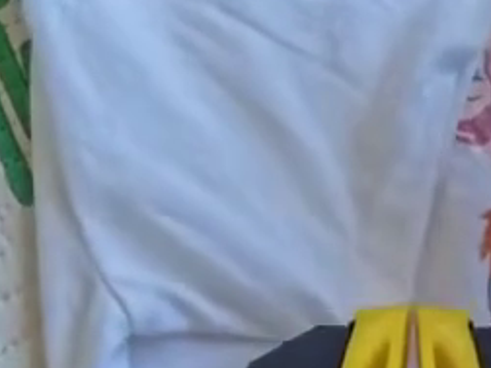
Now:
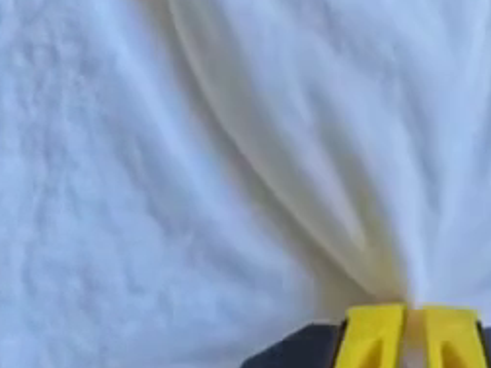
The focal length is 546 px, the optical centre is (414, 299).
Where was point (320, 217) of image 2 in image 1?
out of view
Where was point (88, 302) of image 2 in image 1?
out of view
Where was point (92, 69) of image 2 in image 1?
out of view
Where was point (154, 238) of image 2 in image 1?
out of view
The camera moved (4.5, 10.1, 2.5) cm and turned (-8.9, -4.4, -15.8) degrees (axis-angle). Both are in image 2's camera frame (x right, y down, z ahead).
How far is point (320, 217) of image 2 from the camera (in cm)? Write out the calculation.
Match in image 1: out of view, so can't triangulate
Depth by eye ~ 20.0 cm
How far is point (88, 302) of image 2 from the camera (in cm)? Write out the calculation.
Match in image 1: out of view, so can't triangulate
Depth by eye ~ 17.3 cm
